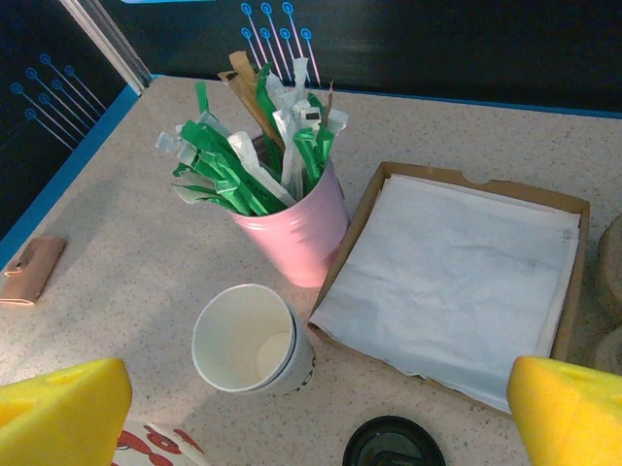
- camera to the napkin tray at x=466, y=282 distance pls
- 37.5 centimeters
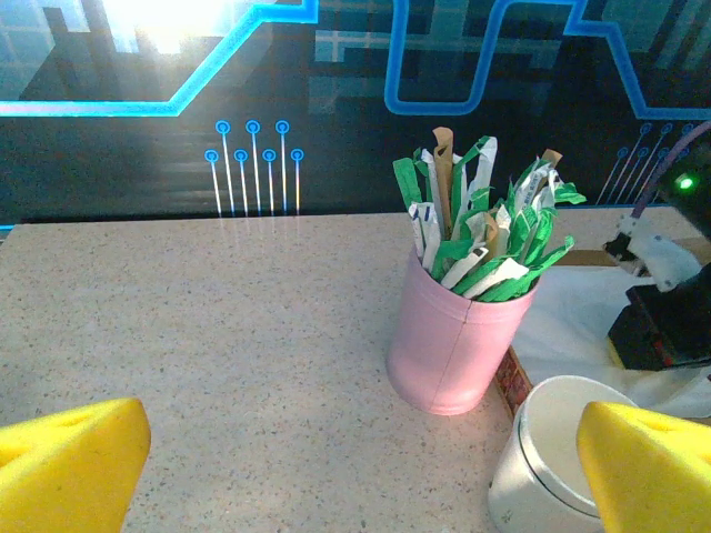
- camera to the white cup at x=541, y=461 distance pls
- 24.7 centimeters
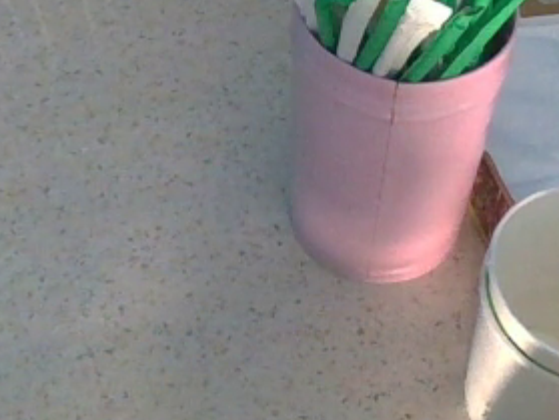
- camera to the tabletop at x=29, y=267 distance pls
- 45.2 centimeters
